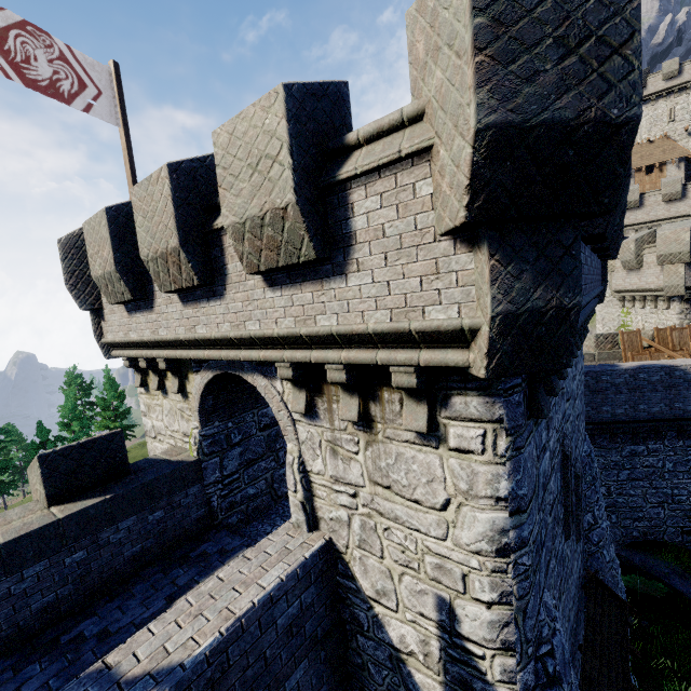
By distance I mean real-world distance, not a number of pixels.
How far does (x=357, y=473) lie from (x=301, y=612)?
2.19 meters

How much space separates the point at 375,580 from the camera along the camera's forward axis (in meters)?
5.16

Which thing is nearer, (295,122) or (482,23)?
(482,23)

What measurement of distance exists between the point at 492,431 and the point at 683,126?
58.7 m

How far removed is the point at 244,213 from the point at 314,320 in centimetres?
155

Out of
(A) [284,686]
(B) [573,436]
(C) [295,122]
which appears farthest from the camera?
(B) [573,436]

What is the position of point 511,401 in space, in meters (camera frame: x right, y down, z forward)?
(1.83, 0.61, 3.82)

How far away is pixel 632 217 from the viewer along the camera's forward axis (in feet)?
114

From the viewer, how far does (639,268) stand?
2136cm

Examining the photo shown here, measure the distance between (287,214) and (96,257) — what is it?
573 centimetres

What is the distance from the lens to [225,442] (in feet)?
26.6

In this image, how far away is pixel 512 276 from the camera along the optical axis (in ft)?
9.73

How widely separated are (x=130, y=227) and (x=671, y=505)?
82.5ft

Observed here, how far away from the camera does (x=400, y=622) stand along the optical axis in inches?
196

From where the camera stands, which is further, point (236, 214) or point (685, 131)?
point (685, 131)

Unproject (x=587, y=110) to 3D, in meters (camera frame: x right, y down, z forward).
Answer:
(1.78, -1.73, 2.54)

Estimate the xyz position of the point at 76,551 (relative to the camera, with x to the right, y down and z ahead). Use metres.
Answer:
(-4.60, 3.51, 5.89)

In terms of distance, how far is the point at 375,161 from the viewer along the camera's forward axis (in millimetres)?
3490

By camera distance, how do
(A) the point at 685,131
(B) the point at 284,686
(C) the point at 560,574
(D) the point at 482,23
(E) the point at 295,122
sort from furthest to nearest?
(A) the point at 685,131
(C) the point at 560,574
(B) the point at 284,686
(E) the point at 295,122
(D) the point at 482,23

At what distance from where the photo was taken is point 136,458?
4647 centimetres

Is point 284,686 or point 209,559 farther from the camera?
point 209,559

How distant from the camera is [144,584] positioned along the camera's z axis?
634 cm

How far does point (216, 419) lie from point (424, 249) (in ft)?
21.1
